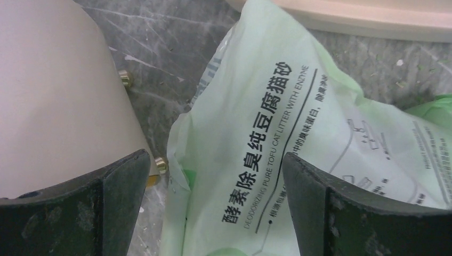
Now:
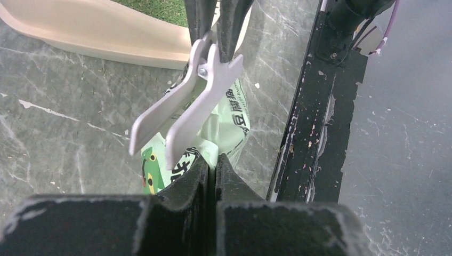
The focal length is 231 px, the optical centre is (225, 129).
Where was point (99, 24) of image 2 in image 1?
out of view
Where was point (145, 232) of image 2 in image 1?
on the gripper
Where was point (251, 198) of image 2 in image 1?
on the gripper
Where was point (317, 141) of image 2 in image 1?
out of view
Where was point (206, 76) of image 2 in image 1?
moved
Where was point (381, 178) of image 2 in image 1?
out of view
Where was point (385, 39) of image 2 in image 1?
out of view
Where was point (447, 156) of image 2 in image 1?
out of view
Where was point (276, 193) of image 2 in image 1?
out of view
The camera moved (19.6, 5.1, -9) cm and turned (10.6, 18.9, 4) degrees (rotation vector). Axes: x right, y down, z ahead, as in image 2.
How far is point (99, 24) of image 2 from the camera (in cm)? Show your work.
In image 1: out of view, so can't triangulate
Estimated depth ≈ 29.1 cm
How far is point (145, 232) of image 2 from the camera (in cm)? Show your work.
In image 1: it moves with the camera, so can't triangulate
Estimated depth ≈ 3.3 cm
